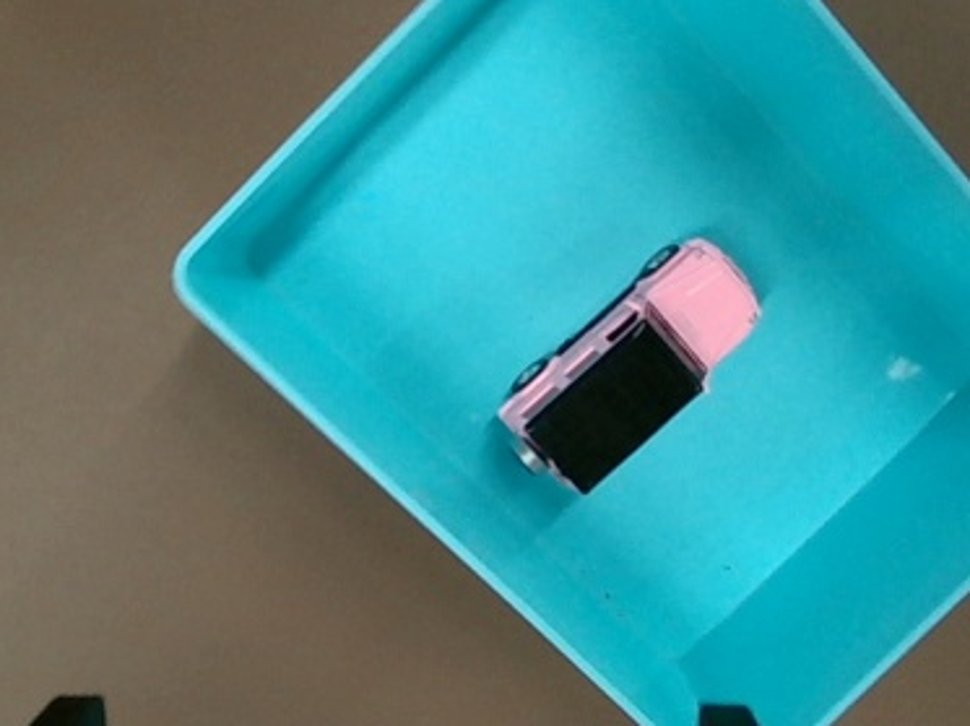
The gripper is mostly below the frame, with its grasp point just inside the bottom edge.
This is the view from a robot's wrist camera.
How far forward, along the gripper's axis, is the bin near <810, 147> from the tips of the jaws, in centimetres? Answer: Approximately 31.3 cm.
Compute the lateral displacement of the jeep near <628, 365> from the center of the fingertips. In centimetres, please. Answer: About 7.9 cm right.
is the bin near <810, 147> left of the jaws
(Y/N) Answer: N
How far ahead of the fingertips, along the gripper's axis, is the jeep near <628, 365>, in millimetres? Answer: Approximately 279 mm.
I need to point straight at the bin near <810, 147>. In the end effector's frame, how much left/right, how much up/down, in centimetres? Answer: Shift 16.7 cm right and 12.0 cm up.
